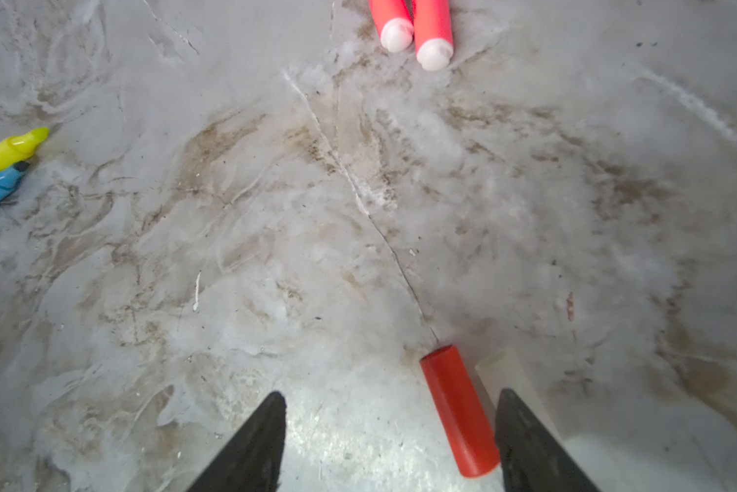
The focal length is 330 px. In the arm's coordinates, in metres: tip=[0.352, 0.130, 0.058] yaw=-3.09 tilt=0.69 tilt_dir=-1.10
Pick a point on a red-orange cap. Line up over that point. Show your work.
Red-orange cap: pixel (459, 410)
Going straight down, the gripper lands at: (419, 378)
Offset right in the image ≈ 0.015 m
Offset up in the image ≈ -0.008 m
Image right, in the arm's axes = (cos(yaw), sin(yaw)) = (cos(-3.09), sin(-3.09)) = (-0.999, -0.052)
Image up, in the arm's axes = (-sin(yaw), cos(yaw)) = (0.052, -0.999)
Move = offset right * image right + offset up * image up = 0.015 * (-0.999, -0.052) + (-0.008) * (0.052, -0.999) = (-0.015, 0.007) m
Goal = tip + move = (0.352, 0.130) + (-0.015, 0.007) = (0.337, 0.137) m
Length of the move = sqrt((-0.015)^2 + 0.007^2) = 0.017 m
Lined up already (within 0.02 m)? 0.017 < 0.02, so yes
